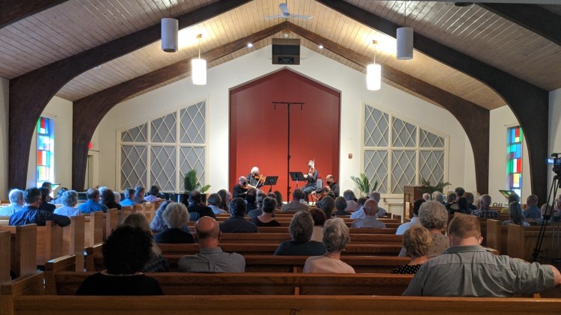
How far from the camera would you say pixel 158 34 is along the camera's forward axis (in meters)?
9.62

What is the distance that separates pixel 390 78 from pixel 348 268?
10.3m

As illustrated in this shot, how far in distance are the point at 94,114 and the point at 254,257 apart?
9.99 meters

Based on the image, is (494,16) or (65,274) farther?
(494,16)

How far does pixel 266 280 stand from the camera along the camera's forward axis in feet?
8.37

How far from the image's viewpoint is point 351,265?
3.47 m

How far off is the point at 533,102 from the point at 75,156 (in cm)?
943

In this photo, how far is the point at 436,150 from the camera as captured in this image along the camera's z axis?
14.1 m

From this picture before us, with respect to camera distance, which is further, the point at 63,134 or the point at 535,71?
the point at 63,134

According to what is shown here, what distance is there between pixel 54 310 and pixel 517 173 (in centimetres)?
1077

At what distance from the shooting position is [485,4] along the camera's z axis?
7.13 metres

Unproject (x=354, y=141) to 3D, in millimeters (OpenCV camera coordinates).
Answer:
(1923, -430, 14195)

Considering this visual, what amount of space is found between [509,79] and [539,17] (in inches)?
111

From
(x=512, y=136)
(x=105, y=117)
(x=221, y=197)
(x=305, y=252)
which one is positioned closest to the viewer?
(x=305, y=252)

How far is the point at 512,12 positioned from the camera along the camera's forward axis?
22.9 feet

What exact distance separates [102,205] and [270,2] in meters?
6.00

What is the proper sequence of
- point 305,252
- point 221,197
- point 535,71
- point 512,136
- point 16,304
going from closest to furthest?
1. point 16,304
2. point 305,252
3. point 221,197
4. point 535,71
5. point 512,136

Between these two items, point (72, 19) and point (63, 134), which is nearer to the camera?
point (72, 19)

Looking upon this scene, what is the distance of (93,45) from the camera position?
9.38m

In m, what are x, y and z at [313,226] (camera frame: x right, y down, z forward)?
(0.21, 0.45, 3.53)

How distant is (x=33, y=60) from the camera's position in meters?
8.94

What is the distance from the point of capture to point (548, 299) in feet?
6.25

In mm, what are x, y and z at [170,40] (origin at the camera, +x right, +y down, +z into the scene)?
(-1691, -1789, 8336)
